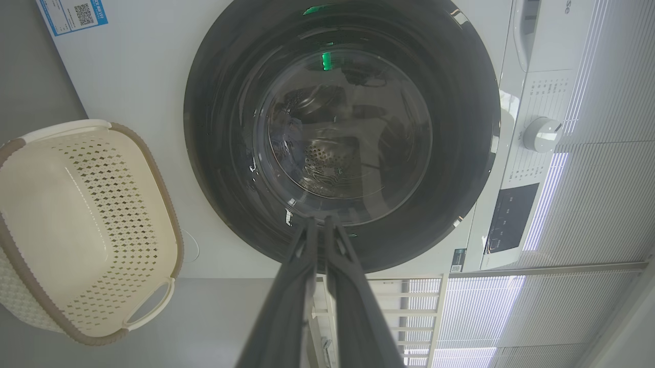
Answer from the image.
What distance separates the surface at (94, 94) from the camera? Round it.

approx. 39 centimetres

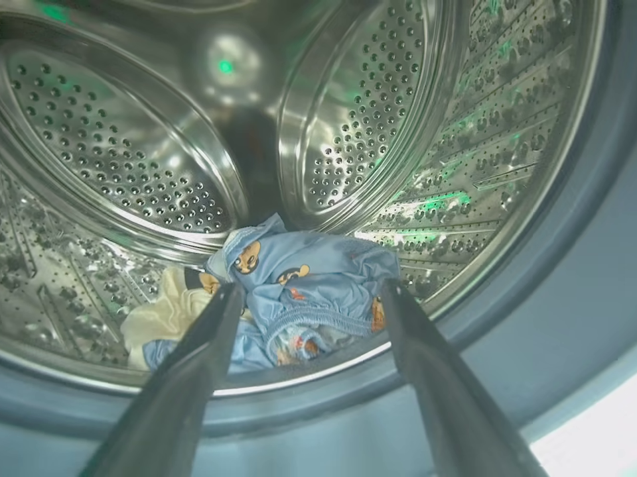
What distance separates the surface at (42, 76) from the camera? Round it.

approx. 26 centimetres

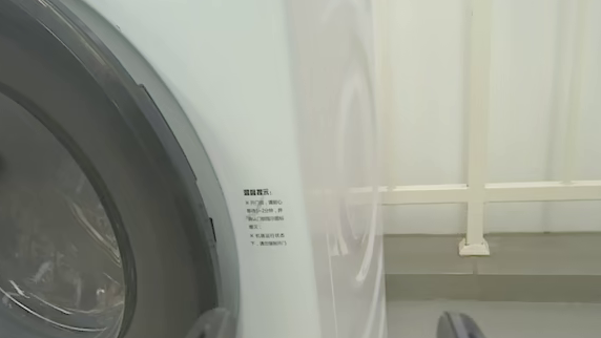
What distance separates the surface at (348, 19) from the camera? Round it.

approx. 52 centimetres

